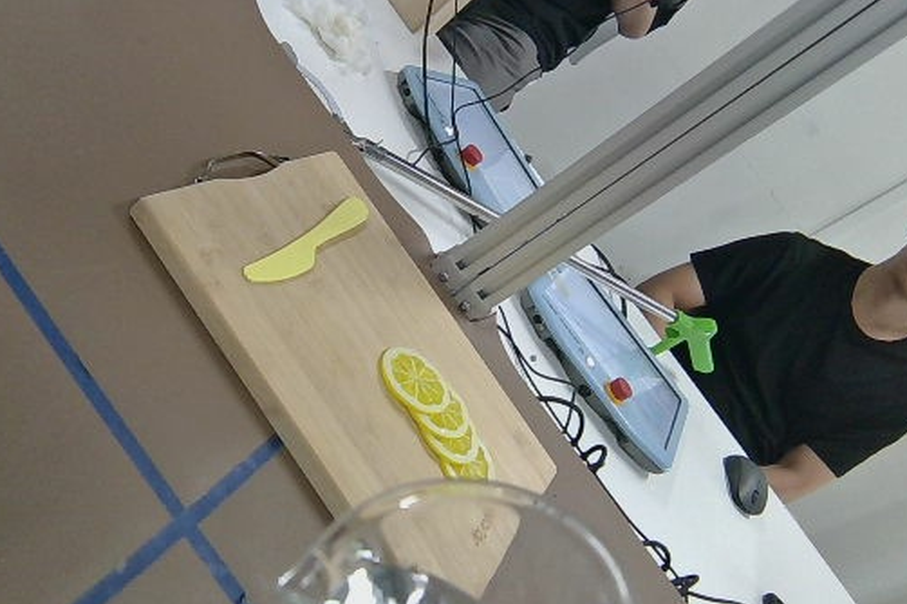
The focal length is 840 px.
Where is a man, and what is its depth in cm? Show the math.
Pixel: (819, 382)
Opposite edges: (793, 234), (904, 433)
Span in pixels = √((904 − 793)² + (433 − 234)²) = 228 px
Physical span ≈ 42.2 cm
Distance from the camera = focal length × physical span / span in pixels = 840 × 42.2 / 228 = 155.5 cm
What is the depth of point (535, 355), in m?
1.035
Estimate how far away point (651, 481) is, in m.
1.082
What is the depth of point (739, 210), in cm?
244.2
